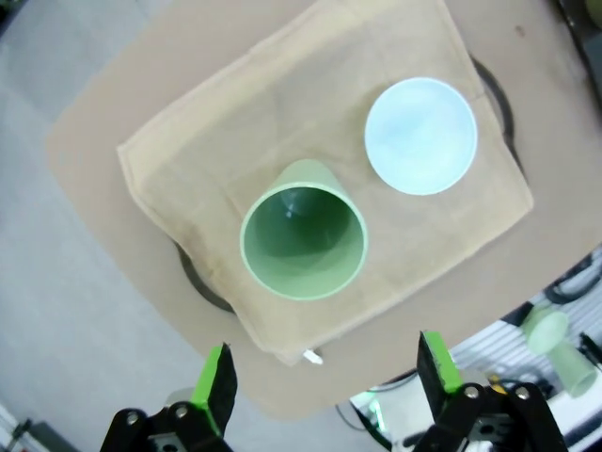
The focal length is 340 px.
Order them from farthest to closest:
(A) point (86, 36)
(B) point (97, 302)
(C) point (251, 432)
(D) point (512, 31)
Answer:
(C) point (251, 432)
(B) point (97, 302)
(A) point (86, 36)
(D) point (512, 31)

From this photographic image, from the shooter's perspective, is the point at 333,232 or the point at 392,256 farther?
the point at 392,256

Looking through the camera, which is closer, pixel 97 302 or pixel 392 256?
pixel 392 256

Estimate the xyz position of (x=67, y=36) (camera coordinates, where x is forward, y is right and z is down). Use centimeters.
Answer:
(110.6, -106.1, -88.6)

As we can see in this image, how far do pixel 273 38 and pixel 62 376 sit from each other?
2.535 metres

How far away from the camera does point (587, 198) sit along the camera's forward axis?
378 mm

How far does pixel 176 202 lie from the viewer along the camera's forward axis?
387mm

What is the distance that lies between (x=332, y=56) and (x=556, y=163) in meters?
0.326

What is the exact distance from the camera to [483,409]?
8.5 centimetres

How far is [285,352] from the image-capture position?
46.4cm

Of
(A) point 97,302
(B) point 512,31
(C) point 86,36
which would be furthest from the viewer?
(A) point 97,302

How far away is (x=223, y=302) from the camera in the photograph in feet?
1.402

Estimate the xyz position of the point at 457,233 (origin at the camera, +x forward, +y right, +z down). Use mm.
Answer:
(387, 191, 2)

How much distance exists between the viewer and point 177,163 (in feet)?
1.211

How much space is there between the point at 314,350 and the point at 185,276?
212 millimetres

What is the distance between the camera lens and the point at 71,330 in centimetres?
167.1

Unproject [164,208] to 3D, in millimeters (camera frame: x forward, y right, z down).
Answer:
(390, -164, -28)

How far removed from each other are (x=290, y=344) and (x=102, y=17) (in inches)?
59.22

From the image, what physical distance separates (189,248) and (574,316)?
86.8 cm

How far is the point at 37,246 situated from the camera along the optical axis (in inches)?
58.31

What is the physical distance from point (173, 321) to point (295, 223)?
24.5 centimetres

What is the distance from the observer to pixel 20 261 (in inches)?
59.76

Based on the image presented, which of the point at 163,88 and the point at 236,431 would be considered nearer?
the point at 163,88
